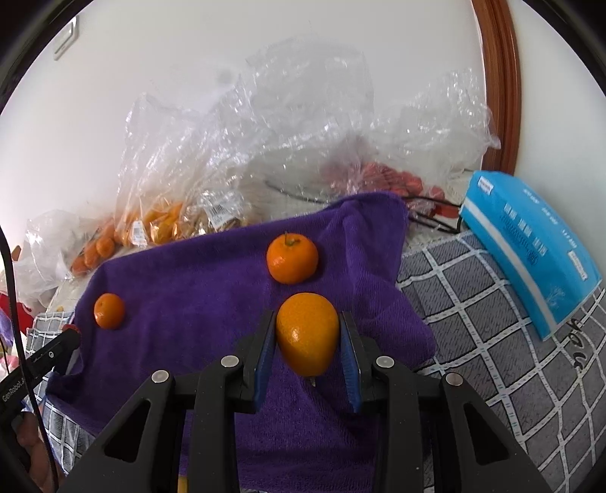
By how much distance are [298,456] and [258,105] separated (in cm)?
25.8

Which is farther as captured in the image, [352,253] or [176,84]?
[176,84]

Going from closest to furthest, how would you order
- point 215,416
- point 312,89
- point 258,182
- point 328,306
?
point 215,416
point 328,306
point 312,89
point 258,182

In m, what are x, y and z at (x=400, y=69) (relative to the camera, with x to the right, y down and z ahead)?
(0.144, -0.294, 0.252)

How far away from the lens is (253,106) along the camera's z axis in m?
0.171

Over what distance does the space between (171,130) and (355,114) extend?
0.244m

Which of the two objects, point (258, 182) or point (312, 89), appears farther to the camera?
point (258, 182)

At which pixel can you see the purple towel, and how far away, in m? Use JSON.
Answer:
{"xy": [189, 277], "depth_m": 0.226}

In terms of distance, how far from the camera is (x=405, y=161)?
26.7cm

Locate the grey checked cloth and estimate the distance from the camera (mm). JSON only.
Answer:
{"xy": [492, 341], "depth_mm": 118}

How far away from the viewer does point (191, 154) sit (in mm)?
267

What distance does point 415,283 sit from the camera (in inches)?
6.95

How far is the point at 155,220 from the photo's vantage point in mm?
276

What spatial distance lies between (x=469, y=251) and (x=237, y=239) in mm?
217

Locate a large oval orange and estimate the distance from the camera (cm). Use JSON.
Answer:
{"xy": [308, 338], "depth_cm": 9.8}

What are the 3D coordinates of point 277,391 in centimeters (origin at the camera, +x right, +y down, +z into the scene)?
(-1.9, 8.4, 13.0)

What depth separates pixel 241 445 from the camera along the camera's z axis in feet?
0.344

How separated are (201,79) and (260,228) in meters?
0.266

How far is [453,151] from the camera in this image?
255mm

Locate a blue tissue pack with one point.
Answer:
[530, 250]

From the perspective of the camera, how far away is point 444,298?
15.9 centimetres

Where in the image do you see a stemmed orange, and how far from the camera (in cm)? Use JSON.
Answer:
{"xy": [292, 258], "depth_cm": 18.1}
